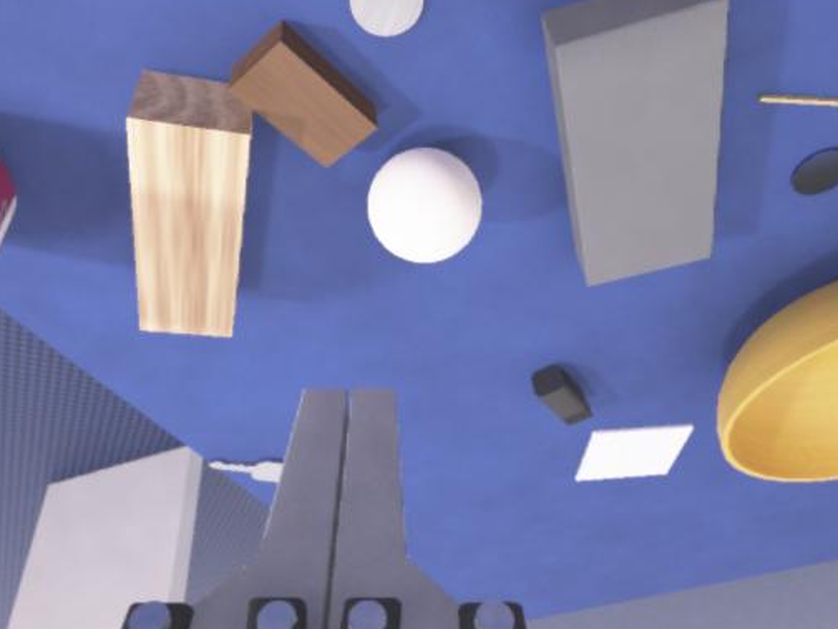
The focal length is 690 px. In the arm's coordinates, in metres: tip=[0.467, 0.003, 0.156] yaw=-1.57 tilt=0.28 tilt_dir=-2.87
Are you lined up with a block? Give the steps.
Block: pixel (302, 95)
Spot straight below the gripper: (339, 18)
Gap right in the picture ≈ -0.014 m
Gap up in the picture ≈ -0.019 m
Picture right, in the arm's axes = (cos(yaw), sin(yaw)) = (cos(-1.57), sin(-1.57)) = (0.001, -1.000)
Picture up, in the arm's axes = (-sin(yaw), cos(yaw)) = (1.000, 0.001)
Move = gap right × picture right + gap up × picture up = -0.014 × (0.001, -1.000) + (-0.019) × (1.000, 0.001) = (-0.019, 0.014) m
New position = tip + move = (0.467, 0.003) + (-0.019, 0.014) = (0.448, 0.017) m
Distance to move = √((-0.019)² + 0.014²) = 0.024 m
Lined up (within 0.02 m)? 0.024 ≥ 0.02, so no
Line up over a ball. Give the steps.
Ball: pixel (425, 204)
Spot straight below the gripper: (339, 18)
Gap right in the picture ≈ 0.026 m
Gap up in the picture ≈ -0.050 m
Picture right, in the arm's axes = (cos(yaw), sin(yaw)) = (cos(-1.57), sin(-1.57)) = (0.001, -1.000)
Picture up, in the arm's axes = (-sin(yaw), cos(yaw)) = (1.000, 0.001)
Move = gap right × picture right + gap up × picture up = 0.026 × (0.001, -1.000) + (-0.050) × (1.000, 0.001) = (-0.050, -0.026) m
New position = tip + move = (0.467, 0.003) + (-0.050, -0.026) = (0.417, -0.023) m
Distance to move = √((-0.050)² + (-0.026)²) = 0.056 m
Lined up already (within 0.02 m)? 0.056 ≥ 0.02, so no
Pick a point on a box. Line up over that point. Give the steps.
Box: pixel (641, 120)
Spot straight below the gripper: (339, 18)
Gap right in the picture ≈ 0.101 m
Gap up in the picture ≈ -0.029 m
Picture right, in the arm's axes = (cos(yaw), sin(yaw)) = (cos(-1.57), sin(-1.57)) = (0.001, -1.000)
Picture up, in the arm's axes = (-sin(yaw), cos(yaw)) = (1.000, 0.001)
Move = gap right × picture right + gap up × picture up = 0.101 × (0.001, -1.000) + (-0.029) × (1.000, 0.001) = (-0.029, -0.101) m
New position = tip + move = (0.467, 0.003) + (-0.029, -0.101) = (0.438, -0.098) m
Distance to move = √((-0.029)² + (-0.101)²) = 0.105 m
Lined up already (within 0.02 m)? 0.105 ≥ 0.02, so no
